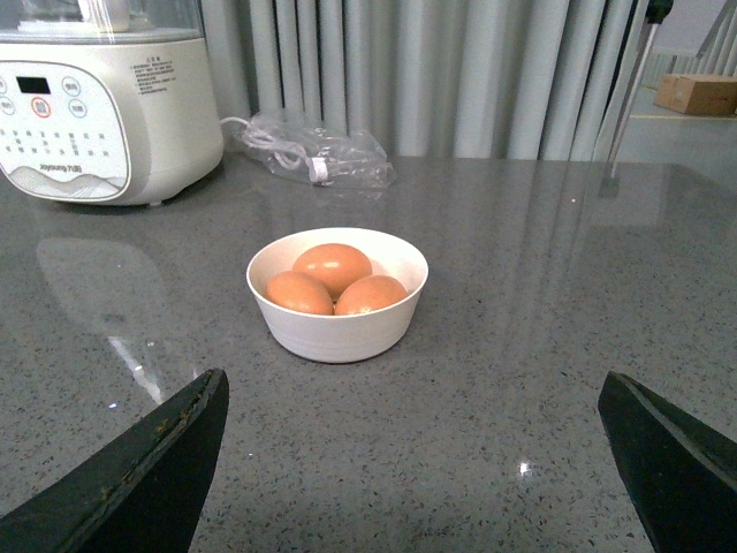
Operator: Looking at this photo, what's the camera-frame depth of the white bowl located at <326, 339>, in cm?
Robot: 27.1 centimetres.
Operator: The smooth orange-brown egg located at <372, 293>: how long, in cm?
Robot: 4.4 centimetres.
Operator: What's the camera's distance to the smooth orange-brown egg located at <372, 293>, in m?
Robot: 0.283 metres.
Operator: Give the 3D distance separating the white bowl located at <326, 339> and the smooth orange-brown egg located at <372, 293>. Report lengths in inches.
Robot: Roughly 1.6 inches in a straight line.
